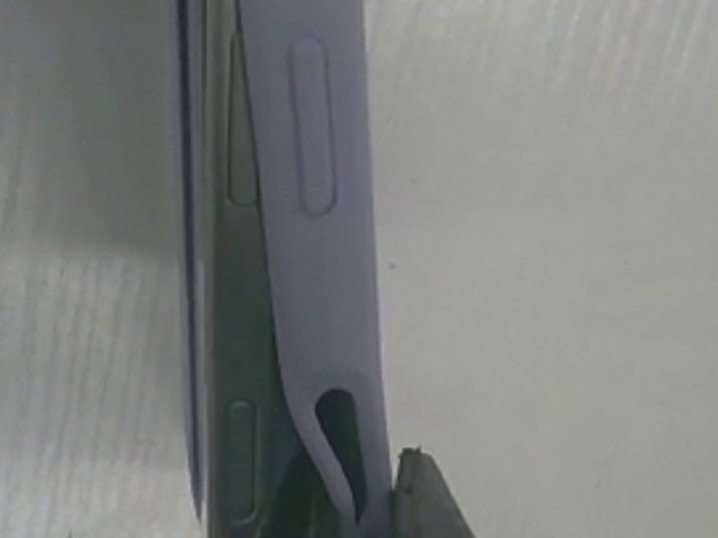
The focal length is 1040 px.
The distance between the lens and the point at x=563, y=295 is 20.9 cm.
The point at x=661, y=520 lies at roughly 24.1 cm from the camera.
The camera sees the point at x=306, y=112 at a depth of 10.2 cm.
